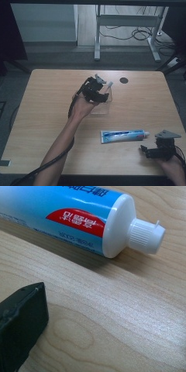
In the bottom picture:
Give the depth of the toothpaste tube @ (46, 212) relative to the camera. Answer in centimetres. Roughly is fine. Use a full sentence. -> The distance between the lens and the toothpaste tube @ (46, 212) is 10 cm.
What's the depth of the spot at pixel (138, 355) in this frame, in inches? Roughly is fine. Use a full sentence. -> The distance between the lens and the spot at pixel (138, 355) is 3 in.
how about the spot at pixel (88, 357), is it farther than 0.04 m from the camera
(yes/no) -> yes
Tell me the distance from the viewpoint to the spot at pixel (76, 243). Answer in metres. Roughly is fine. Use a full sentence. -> The spot at pixel (76, 243) appears at a camera distance of 0.10 m.
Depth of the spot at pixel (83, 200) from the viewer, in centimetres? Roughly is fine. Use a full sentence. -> Along the camera's viewing axis, the spot at pixel (83, 200) is 9 cm out.
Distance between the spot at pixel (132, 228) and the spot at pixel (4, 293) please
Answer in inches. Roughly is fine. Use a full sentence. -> The spot at pixel (132, 228) and the spot at pixel (4, 293) sit about 3 in from each other.
